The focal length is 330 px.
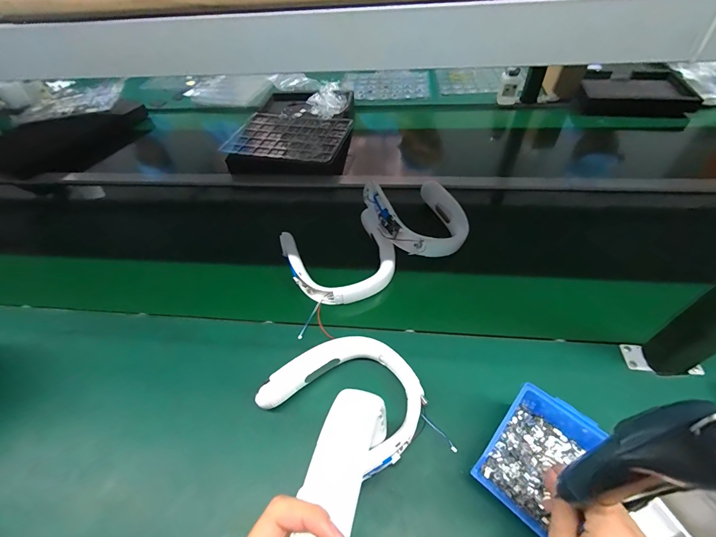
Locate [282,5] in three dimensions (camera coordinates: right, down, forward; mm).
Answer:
(-54, -190, 241)

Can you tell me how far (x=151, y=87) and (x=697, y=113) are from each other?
1867 millimetres

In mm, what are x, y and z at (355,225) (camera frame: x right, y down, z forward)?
(-12, -245, 1884)

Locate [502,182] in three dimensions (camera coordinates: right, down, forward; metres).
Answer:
(0.381, -0.228, 0.879)

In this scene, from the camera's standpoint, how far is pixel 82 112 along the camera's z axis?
1.14 m

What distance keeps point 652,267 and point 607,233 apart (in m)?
0.16

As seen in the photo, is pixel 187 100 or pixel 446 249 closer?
pixel 446 249

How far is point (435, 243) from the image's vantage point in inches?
24.78

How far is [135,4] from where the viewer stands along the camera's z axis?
259 mm

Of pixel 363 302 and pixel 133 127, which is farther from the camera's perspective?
pixel 133 127

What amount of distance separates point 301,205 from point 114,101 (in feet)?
2.87

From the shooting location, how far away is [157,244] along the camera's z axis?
76.03 inches

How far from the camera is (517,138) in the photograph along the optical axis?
1.24m

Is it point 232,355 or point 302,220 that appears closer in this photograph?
point 232,355

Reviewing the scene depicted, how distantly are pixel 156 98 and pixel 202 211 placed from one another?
61.6 centimetres

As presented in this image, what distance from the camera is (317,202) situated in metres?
1.80

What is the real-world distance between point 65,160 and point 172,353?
971 millimetres

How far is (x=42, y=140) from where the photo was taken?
109.6cm

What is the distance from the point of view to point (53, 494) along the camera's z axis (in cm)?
46.8

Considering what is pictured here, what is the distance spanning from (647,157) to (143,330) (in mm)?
2052

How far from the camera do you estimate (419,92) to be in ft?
3.91

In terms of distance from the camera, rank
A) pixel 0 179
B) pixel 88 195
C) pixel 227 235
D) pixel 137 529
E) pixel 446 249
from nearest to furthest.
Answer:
pixel 137 529 < pixel 446 249 < pixel 0 179 < pixel 88 195 < pixel 227 235

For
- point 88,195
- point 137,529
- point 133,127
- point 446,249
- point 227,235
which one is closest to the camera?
point 137,529
